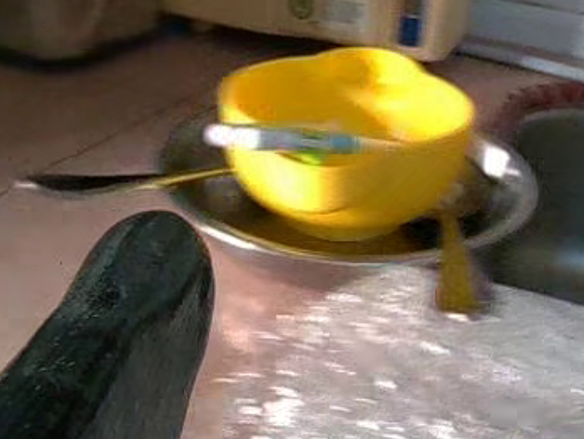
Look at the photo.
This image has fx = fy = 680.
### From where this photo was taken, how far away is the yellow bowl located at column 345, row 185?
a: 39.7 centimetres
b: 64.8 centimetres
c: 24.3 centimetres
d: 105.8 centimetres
c: 24.3 centimetres

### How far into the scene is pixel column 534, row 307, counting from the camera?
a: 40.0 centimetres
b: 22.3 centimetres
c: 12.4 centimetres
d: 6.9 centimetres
b: 22.3 centimetres

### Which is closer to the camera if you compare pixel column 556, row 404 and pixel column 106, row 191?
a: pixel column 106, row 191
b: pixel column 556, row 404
b: pixel column 556, row 404

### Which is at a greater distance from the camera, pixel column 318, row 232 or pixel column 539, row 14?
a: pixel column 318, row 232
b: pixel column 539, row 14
b: pixel column 539, row 14

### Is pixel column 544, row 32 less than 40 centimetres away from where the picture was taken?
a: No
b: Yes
a: No

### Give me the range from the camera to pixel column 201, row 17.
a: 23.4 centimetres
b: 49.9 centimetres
b: 49.9 centimetres

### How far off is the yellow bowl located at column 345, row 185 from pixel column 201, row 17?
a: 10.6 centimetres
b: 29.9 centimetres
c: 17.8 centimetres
b: 29.9 centimetres

